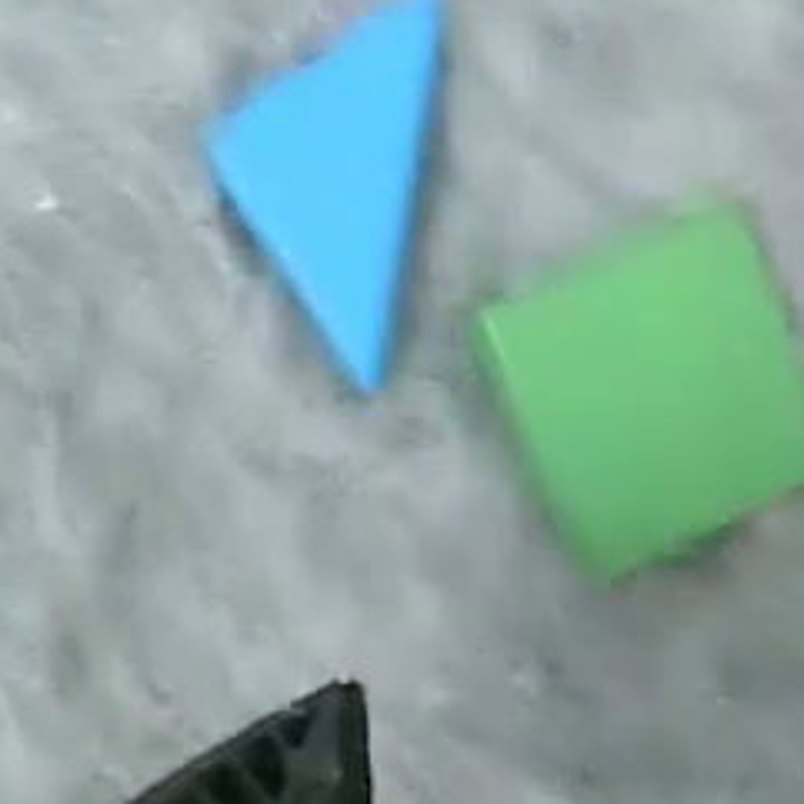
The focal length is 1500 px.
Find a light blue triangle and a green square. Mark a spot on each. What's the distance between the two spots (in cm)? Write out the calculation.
Light blue triangle: at (321, 161), depth: about 17.2 cm
Green square: at (662, 405), depth: about 18.0 cm
Difference across the image: about 4.8 cm
Depth difference = 18.0 - 17.2 = 0.8 cm
Distance = sqrt(difference across the image^2 + depth difference^2) = sqrt(4.8^2 + 0.8^2) = 4.9 cm
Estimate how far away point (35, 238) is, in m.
0.173
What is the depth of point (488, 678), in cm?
18.8
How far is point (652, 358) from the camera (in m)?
0.179
